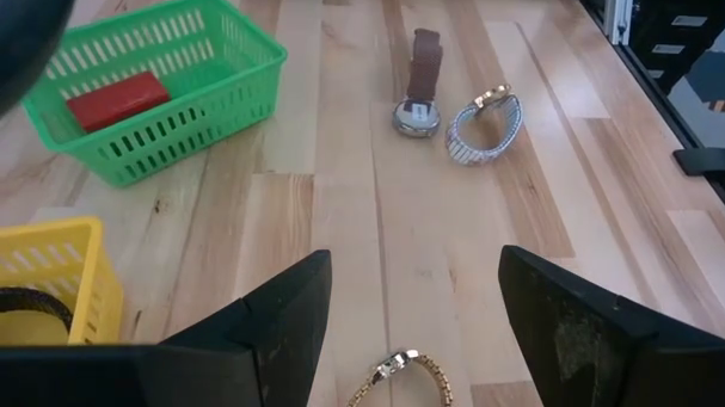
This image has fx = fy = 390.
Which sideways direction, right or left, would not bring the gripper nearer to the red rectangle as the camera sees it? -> right
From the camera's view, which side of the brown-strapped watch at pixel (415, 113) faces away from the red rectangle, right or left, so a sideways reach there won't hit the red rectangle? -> right
